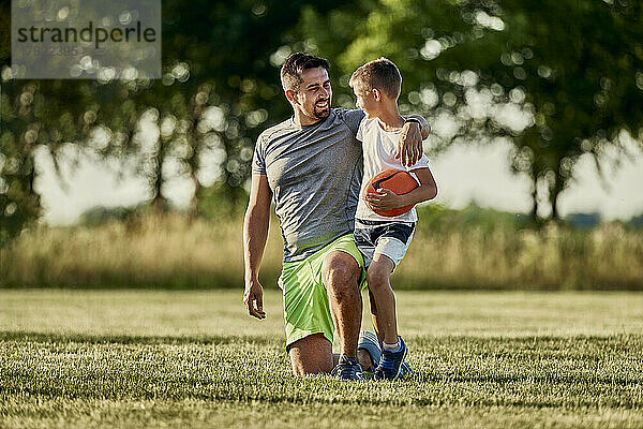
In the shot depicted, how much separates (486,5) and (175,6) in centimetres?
598

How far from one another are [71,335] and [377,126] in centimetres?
726

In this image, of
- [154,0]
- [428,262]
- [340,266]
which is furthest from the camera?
[154,0]

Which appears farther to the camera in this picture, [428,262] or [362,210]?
[428,262]

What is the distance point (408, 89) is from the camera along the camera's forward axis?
1577 inches

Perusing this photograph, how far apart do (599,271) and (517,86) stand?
8.16 meters

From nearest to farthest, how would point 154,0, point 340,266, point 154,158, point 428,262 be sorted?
point 340,266 → point 428,262 → point 154,0 → point 154,158

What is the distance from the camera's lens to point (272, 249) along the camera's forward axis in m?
35.2

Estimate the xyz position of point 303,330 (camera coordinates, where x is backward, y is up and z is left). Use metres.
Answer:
(-11.02, -0.58, 0.09)

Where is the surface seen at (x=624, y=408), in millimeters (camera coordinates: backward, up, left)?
(-9141, -802, -1256)

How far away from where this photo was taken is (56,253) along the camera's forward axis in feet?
118

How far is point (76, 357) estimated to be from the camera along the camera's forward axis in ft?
43.9

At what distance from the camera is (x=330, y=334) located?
36.4 feet

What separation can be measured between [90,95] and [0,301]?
16311 millimetres

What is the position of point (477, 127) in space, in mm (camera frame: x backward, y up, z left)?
(-45750, 1813, -3237)

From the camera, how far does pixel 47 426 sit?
8117mm

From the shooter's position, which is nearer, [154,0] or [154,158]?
[154,0]

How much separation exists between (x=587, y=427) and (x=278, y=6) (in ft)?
115

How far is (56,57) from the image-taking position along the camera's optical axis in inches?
1656

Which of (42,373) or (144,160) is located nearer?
(42,373)

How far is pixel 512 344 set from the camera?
15.9 metres

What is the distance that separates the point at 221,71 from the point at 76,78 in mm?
2899

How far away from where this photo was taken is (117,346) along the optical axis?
595 inches
